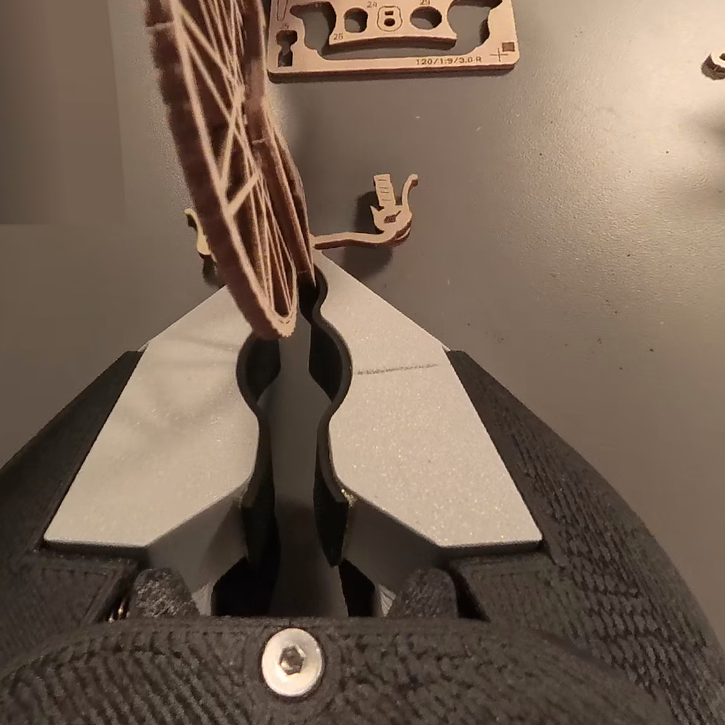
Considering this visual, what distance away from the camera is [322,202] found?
168mm

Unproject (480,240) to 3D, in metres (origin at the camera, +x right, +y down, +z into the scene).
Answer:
(0.035, -0.040, 0.167)

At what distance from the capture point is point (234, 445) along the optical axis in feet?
0.256

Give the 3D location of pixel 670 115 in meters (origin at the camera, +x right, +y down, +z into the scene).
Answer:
(0.100, -0.084, 0.180)

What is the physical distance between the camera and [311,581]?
0.465 ft

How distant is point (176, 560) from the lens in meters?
0.066

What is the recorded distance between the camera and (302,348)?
156 mm

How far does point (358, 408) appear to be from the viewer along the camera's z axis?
0.087 metres

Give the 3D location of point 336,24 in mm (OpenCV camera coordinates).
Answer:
(-11, -128, 182)

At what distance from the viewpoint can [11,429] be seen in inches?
5.77

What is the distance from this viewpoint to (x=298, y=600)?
0.462 feet

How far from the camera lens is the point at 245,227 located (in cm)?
6.6

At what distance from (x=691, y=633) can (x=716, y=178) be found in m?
0.159

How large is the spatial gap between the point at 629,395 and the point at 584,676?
0.115m
